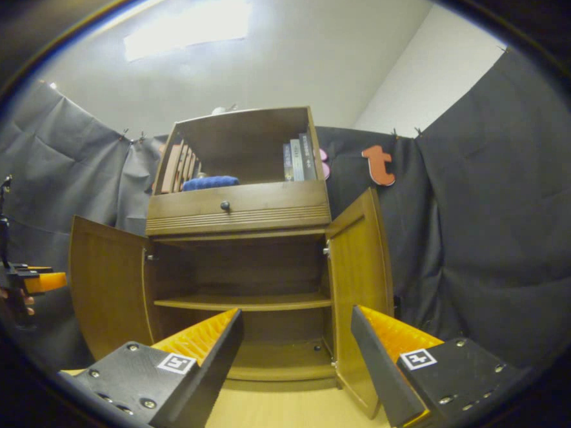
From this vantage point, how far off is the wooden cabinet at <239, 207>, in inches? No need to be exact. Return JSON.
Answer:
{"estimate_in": 21}
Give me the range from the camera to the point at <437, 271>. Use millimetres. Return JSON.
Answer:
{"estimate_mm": 868}
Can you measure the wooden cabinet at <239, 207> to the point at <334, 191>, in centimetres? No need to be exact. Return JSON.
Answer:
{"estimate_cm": 61}
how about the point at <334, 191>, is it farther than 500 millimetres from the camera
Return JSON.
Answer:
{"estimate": true}
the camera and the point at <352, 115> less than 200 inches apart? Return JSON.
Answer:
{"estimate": true}
